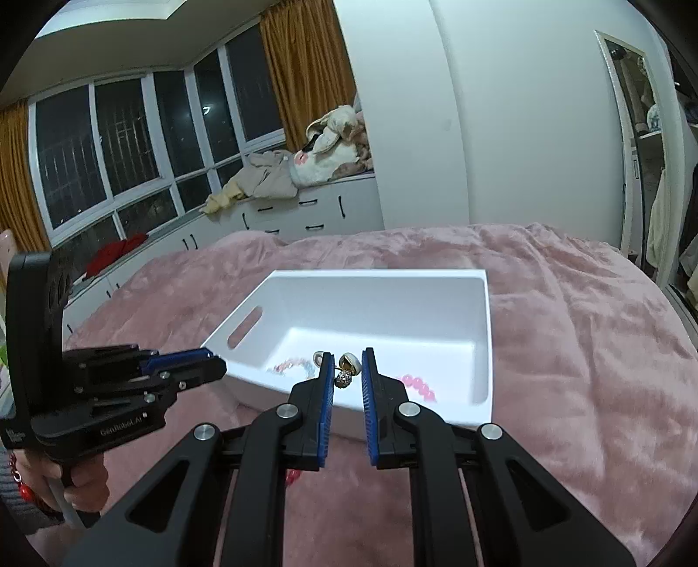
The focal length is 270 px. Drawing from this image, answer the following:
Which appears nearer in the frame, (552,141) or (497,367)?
(497,367)

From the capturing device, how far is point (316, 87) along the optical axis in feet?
5.153

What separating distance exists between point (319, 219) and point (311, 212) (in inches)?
2.67

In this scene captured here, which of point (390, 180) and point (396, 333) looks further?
point (390, 180)

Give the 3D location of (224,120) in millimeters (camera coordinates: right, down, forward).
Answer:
(-1257, -1722, 2108)

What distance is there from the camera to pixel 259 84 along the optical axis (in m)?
1.768

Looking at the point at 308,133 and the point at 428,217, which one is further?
the point at 308,133

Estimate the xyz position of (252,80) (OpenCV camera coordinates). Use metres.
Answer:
(-0.872, -1.902, 1.754)

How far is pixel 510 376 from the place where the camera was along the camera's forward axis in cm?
24.6

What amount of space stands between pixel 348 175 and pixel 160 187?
188.5cm

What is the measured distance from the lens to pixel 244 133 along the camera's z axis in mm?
2099

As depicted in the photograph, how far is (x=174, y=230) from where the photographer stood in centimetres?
161.5

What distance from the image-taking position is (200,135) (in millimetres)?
2227

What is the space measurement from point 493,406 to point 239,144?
2744 mm

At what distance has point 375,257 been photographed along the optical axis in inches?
21.21

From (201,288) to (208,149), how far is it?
2619 mm

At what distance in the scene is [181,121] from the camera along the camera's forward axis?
79.38 inches
